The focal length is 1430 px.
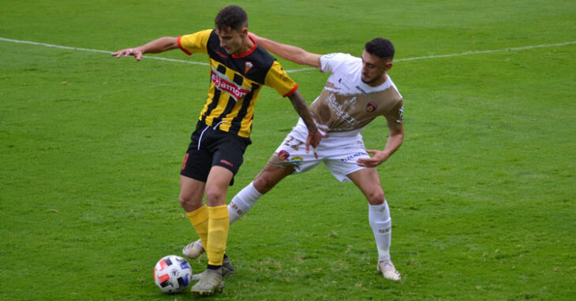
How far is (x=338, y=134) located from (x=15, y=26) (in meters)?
27.9

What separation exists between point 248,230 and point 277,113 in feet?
31.9

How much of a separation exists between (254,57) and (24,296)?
8.85ft

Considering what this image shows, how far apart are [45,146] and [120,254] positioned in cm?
752

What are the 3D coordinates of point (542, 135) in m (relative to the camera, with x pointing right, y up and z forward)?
(3.85, 0.22, 21.64)

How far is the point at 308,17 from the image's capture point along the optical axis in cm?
4400

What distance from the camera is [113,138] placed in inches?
846

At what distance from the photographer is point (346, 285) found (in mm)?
12148

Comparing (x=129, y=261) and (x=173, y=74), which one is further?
(x=173, y=74)

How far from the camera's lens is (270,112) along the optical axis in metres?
24.5

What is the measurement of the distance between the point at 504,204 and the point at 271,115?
8.50m

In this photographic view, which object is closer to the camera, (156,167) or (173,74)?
(156,167)

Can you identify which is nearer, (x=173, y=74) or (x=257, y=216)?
(x=257, y=216)

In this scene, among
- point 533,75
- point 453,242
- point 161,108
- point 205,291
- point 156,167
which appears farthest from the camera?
point 533,75

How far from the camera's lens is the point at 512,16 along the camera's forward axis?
142ft

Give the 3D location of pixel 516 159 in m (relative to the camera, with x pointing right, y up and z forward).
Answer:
(3.11, -0.12, 19.48)

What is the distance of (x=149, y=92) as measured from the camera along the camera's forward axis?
26906 mm

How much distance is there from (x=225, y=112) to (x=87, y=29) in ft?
89.2

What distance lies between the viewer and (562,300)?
1152 centimetres

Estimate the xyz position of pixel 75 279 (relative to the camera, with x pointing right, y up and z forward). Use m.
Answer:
(-1.81, -1.10, 12.18)

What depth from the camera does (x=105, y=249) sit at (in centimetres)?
1355

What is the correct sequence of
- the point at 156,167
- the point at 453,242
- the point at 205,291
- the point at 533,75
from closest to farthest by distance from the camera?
the point at 205,291 < the point at 453,242 < the point at 156,167 < the point at 533,75

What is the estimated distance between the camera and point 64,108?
80.5 feet
